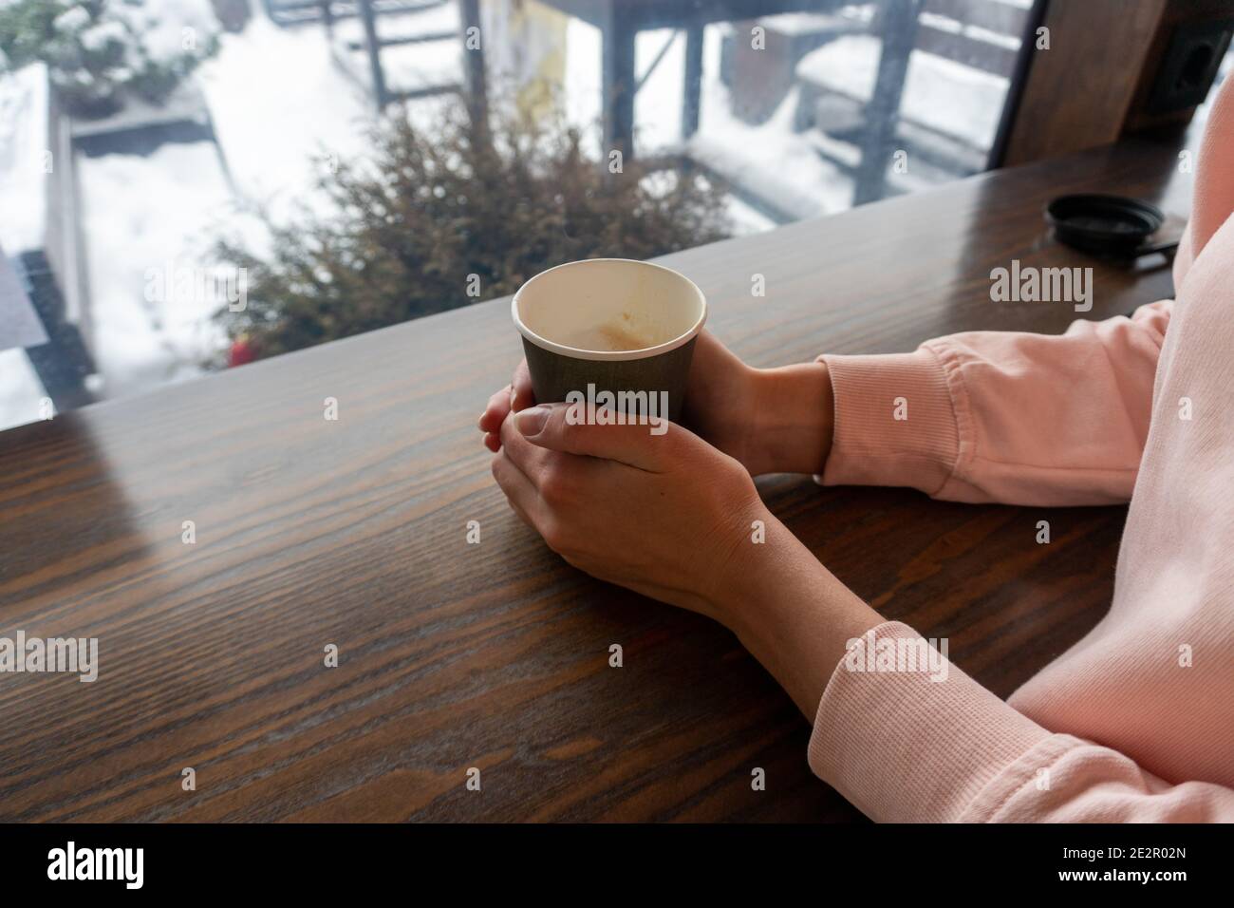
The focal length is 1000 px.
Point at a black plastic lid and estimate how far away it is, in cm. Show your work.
Location: (1103, 222)
Edge pixels: (1045, 217), (1159, 226)
Size in pixels = √((1159 - 1045)² + (226 - 217)²) = 114 px
True size ≈ 8.6 cm
Depth = focal length × true size / size in pixels = 1000 × 8.6 / 114 = 75.4 cm
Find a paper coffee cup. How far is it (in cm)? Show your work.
Location: (611, 332)
Edge pixels: (514, 323), (695, 337)
Size in pixels = √((695 - 514)² + (337 - 323)²) = 182 px
True size ≈ 8.2 cm
Depth = focal length × true size / size in pixels = 1000 × 8.2 / 182 = 45.1 cm
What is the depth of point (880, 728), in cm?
36.9
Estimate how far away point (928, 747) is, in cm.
36.1
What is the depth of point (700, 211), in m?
0.994
